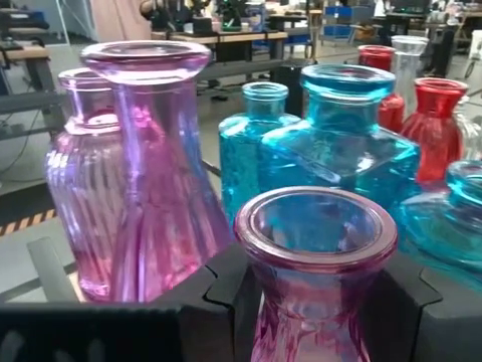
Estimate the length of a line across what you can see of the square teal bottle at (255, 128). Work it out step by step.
Real size ≈ 8.2 cm
Edge pixels: (221, 190), (280, 84)
Size in the image = √((280 - 221)² + (190 - 84)²) = 121 px
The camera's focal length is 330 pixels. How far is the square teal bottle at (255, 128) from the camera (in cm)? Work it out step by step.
Distance from the camera = focal length · real size / size in the image = 330 · 8.2 / 121 = 22.4 cm
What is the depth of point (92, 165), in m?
0.150
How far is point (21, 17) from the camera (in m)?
2.298
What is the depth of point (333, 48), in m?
4.985
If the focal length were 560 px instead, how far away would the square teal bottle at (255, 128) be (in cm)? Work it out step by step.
Distance from the camera = focal length · real size / size in the image = 560 · 8.2 / 121 = 38.0 cm
